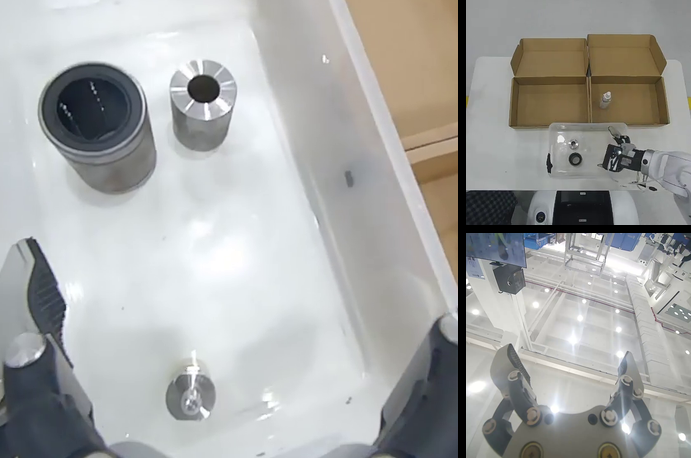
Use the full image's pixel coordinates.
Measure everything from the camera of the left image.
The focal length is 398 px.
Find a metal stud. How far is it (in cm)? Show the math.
Pixel: (192, 395)
Edges: (174, 378), (210, 414)
Size in the image = sqrt((210 - 174)**2 + (414 - 378)**2) = 51 px
Real size ~ 3.0 cm
Depth = focal length * real size / size in the image = 398 * 3.0 / 51 = 23.4 cm
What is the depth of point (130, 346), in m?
0.23
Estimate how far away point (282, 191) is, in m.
0.27
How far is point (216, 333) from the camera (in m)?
0.24
